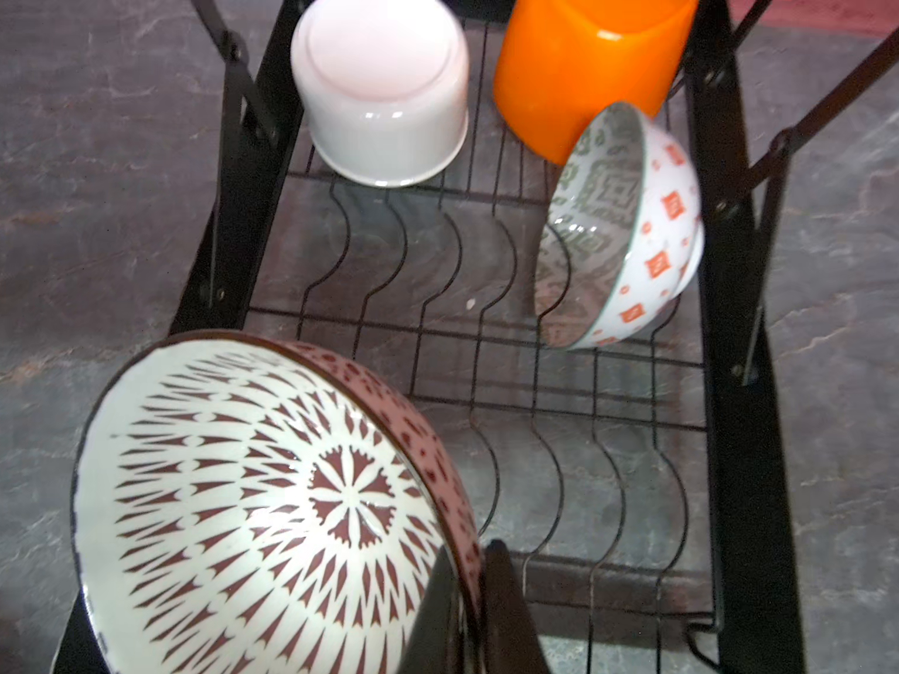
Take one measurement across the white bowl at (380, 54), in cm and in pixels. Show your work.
True size ≈ 9.3 cm
Edge pixels: (299, 93), (466, 93)
Size in pixels = 466 - 299 = 167 px
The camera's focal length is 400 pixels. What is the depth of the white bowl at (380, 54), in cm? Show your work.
Distance = focal length · true size / size in pixels = 400 · 9.3 / 167 = 22.3 cm
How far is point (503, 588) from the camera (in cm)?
7.6
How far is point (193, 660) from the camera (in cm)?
11.6
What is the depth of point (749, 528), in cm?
19.4
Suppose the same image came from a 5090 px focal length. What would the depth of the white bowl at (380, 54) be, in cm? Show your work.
Distance = focal length · true size / size in pixels = 5090 · 9.3 / 167 = 283.5 cm
